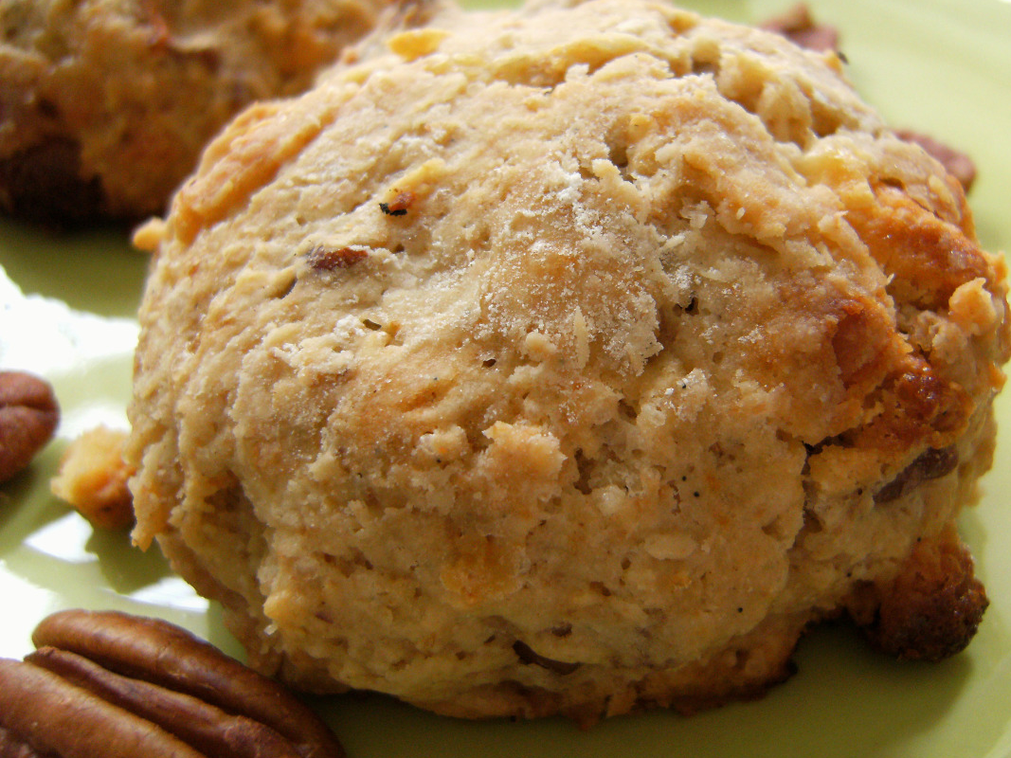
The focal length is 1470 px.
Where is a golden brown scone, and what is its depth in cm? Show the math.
Location: (558, 361)
Endpoints: (135, 436), (1001, 279)
Size in the image = √((1001 − 135)² + (436 − 279)²) = 880 px
Physical size ≈ 7.0 cm
Distance = focal length × physical size ÷ size in the image = 1470 × 7.0 ÷ 880 = 11.7 cm
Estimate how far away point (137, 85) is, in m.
0.166
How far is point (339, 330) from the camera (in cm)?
11.7
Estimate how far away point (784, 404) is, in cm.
11.2
